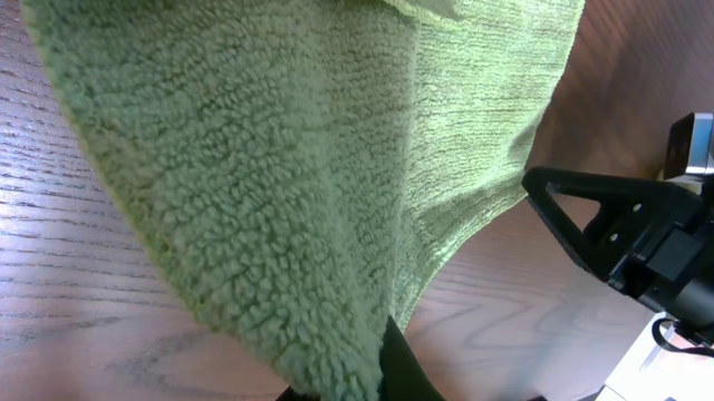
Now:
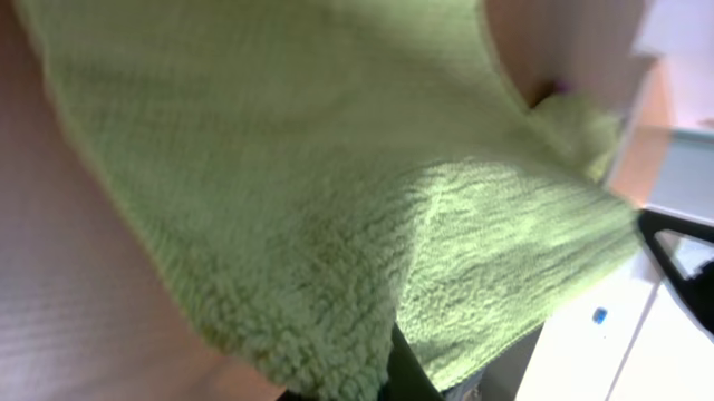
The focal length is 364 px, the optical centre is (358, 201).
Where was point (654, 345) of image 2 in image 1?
out of view
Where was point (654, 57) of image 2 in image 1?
out of view
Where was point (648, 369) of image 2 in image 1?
out of view
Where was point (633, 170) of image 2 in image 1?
out of view
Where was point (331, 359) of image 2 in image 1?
on the gripper
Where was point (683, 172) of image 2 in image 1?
out of view
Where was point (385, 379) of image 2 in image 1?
on the gripper
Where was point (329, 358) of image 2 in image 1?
on the gripper
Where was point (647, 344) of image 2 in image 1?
out of view
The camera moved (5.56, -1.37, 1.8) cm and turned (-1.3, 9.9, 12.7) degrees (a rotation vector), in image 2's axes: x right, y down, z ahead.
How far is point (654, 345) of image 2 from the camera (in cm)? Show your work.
Same point in image 1: out of view, so can't triangulate
Depth ~ 272.5 cm
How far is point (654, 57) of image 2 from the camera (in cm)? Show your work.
Same point in image 1: out of view, so can't triangulate
Depth ~ 106.0 cm
